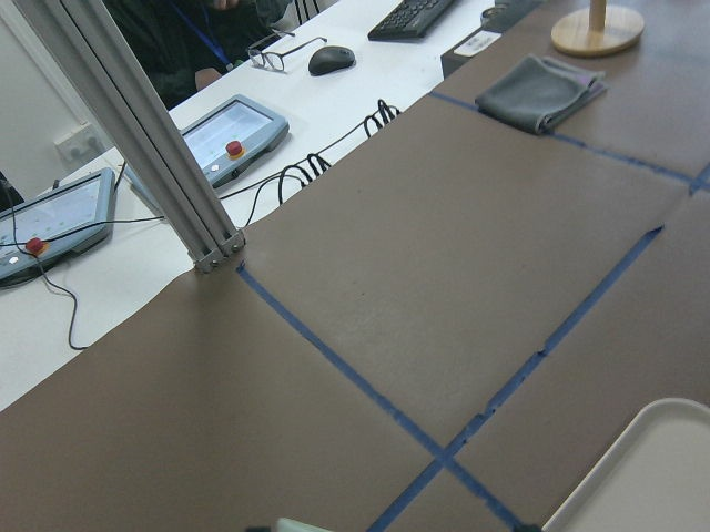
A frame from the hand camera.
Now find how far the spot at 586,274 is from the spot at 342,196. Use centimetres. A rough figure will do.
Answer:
32 cm
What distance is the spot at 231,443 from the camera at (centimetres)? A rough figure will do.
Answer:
48 cm
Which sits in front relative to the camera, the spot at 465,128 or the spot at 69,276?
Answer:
the spot at 465,128
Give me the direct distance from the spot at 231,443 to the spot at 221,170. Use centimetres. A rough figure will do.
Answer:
58 cm
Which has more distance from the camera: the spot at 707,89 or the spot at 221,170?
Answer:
the spot at 221,170
